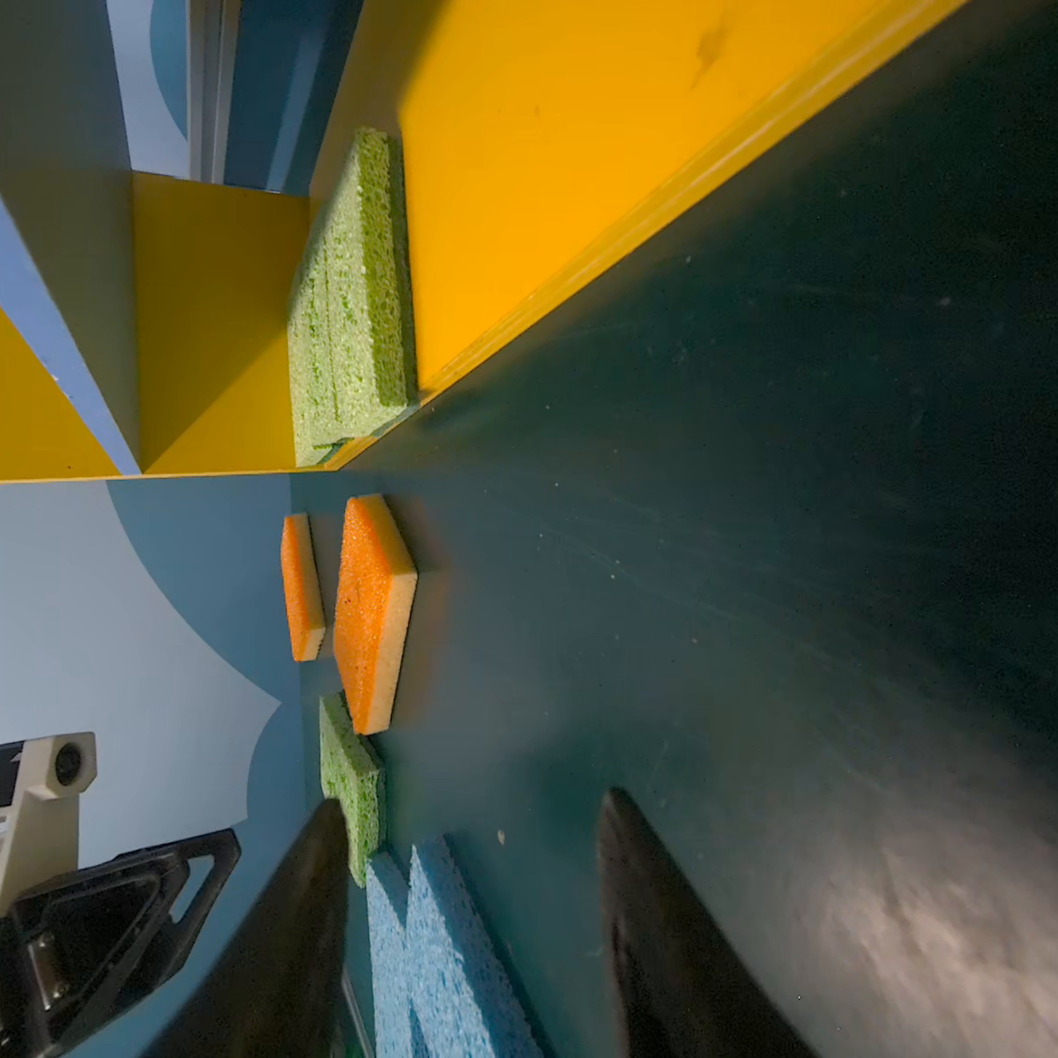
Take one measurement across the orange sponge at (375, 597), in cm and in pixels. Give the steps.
True span: about 12.9 cm
Edge pixels: (362, 734), (385, 503)
Span in pixels = sqrt((385 - 362)^2 + (734 - 503)^2) = 232 px
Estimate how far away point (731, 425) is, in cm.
12.4
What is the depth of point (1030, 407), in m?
0.080
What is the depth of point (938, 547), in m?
0.091
